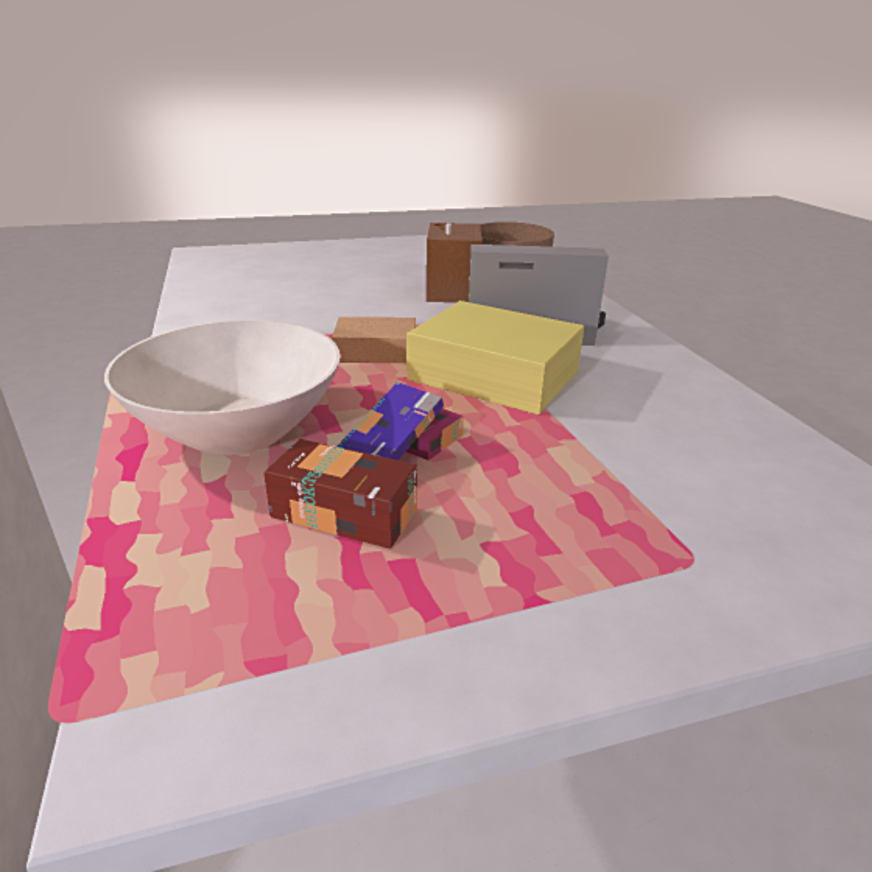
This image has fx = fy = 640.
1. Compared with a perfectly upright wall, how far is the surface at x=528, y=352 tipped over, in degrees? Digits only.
88
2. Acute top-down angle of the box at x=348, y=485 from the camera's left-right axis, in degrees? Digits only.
20
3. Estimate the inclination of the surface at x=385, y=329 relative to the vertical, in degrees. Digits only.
89
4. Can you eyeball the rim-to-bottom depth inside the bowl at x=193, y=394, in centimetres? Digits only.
5.7
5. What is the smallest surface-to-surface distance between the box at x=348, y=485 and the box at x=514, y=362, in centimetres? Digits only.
17.2
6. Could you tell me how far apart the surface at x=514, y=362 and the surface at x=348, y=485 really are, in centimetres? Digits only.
21.6
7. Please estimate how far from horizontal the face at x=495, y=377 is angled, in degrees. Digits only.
90
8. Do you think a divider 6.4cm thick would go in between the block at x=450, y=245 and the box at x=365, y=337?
Yes.
